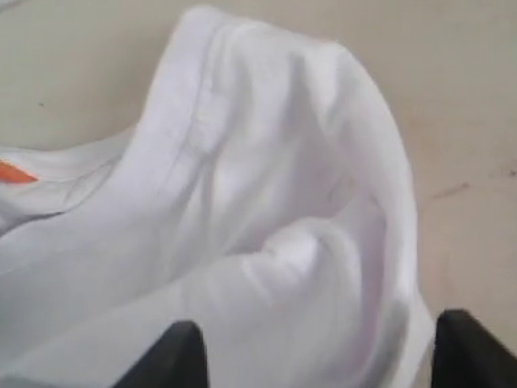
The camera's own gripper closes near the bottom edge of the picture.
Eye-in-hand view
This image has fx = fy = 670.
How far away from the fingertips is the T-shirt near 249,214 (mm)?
I'd put it at 88 mm.
